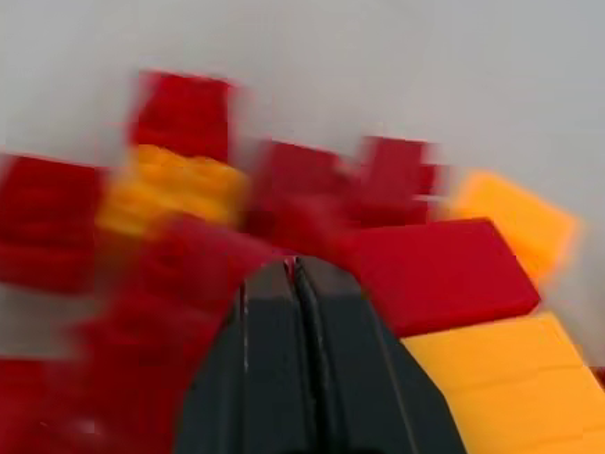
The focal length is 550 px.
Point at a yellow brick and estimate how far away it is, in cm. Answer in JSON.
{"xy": [539, 229], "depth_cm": 15.2}
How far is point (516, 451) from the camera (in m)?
0.089
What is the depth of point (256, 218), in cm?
15.5
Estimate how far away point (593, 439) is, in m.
0.091
